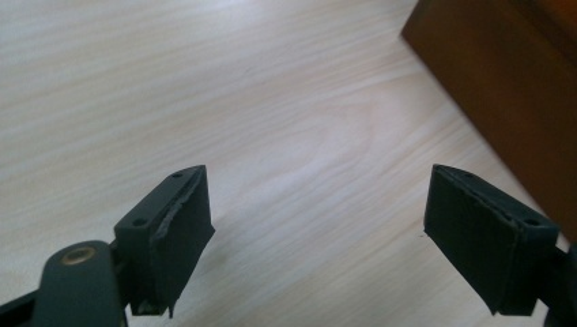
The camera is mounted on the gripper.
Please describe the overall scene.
Two dark gripper jaws extend into the lower part of the view, one on each side, above a pale surface with a wood-grain pattern. A brown object with a straight edge is partly visible in the upper right corner. The surface between the jaws is empty.
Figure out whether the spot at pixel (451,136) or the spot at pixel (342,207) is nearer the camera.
The spot at pixel (342,207).
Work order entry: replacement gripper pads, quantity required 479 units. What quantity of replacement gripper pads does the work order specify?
The work order specifies 479 units.
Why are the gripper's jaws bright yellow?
They are black, not yellow.
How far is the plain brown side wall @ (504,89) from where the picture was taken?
14.0 cm.
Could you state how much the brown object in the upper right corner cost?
The price of the brown object cannot be determined from a photograph.
